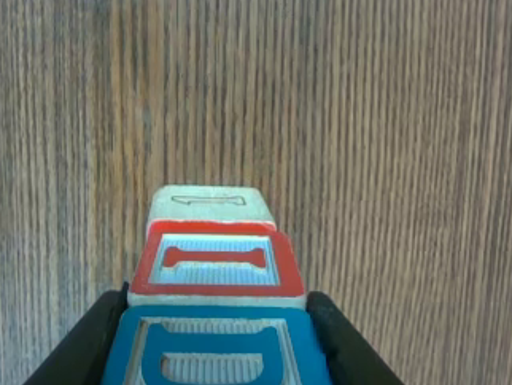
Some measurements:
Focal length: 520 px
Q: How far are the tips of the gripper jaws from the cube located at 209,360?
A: I estimate 23 mm.
